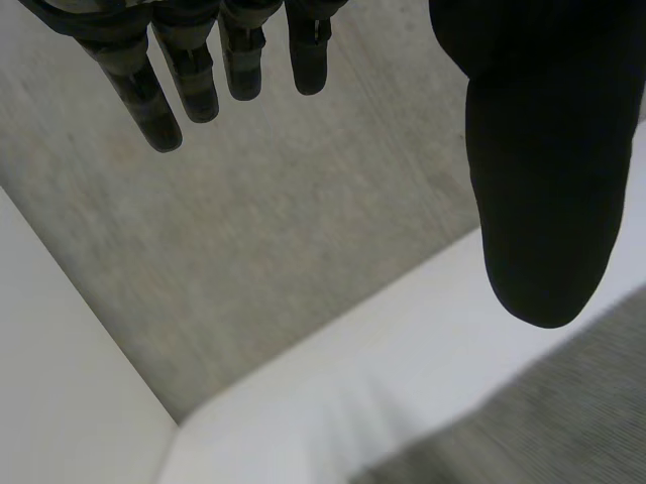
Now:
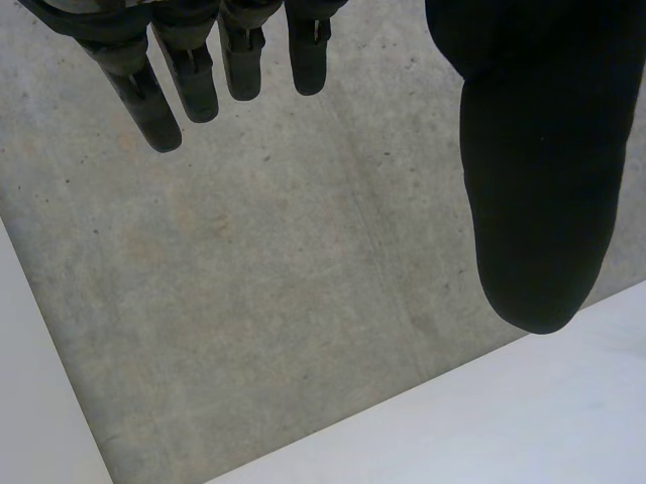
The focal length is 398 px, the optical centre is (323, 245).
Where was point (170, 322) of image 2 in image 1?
[171, 222]
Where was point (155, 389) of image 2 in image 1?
[173, 294]
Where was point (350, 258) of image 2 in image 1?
[350, 122]
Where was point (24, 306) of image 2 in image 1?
[14, 224]
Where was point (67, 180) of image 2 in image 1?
[24, 86]
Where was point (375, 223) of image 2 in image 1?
[371, 78]
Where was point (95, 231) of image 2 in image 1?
[70, 137]
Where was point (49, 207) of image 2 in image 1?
[14, 118]
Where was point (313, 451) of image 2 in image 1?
[346, 326]
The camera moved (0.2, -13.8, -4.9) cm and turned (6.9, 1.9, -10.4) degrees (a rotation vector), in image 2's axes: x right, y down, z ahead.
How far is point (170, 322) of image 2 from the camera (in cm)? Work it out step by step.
Match in image 1: (171, 222)
Lens distortion: small
With the camera's turn undone = (171, 222) rotated by (-6.9, -1.9, 10.4) degrees = (159, 241)
Parallax in y = 241 - 322 = -81 px
Pixels from centre = 241 - 245 = -4 px
Depth = (focal length · move down - pixels from centre · move ahead) / parallax = (398 · (-13.8) - (-4) · (-4.9)) / (-81) = (-5492.4 - 19.6) / (-81) = -5512 / (-81) = 68.0 cm
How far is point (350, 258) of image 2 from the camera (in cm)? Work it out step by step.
Match in image 1: (350, 122)
Lens distortion: small
With the camera's turn undone = (350, 122) rotated by (-6.9, -1.9, 10.4) degrees = (353, 178)
Parallax in y = 178 - 258 = -80 px
Pixels from centre = 178 - 245 = -67 px
Depth = (focal length · move down - pixels from centre · move ahead) / parallax = (398 · (-13.8) - (-67) · (-4.9)) / (-80) = (-5492.4 - 328.3) / (-80) = -5820.7 / (-80) = 72.8 cm
